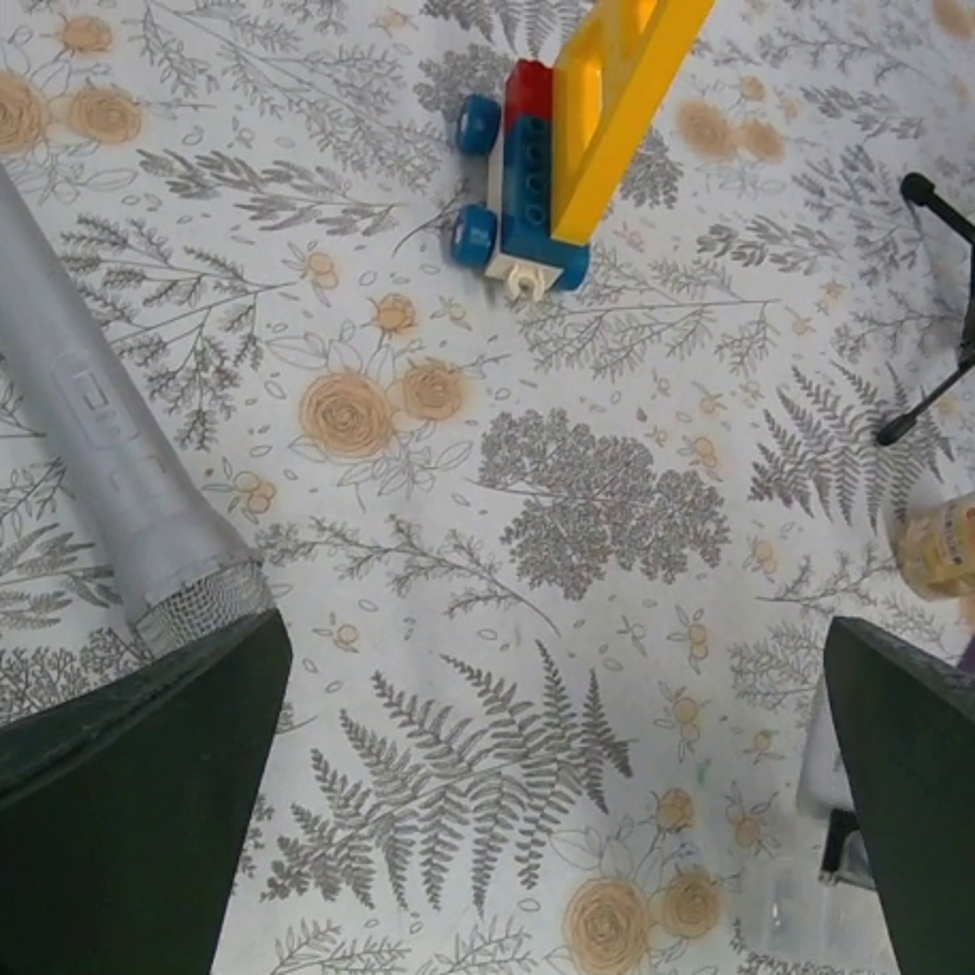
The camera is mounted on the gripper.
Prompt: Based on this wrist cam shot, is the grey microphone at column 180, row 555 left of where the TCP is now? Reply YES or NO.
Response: YES

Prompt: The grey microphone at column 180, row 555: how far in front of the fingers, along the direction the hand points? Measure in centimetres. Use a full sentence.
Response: Moving straight along its axis, the tool tip reaches the level of the grey microphone at column 180, row 555 after 10.4 centimetres.

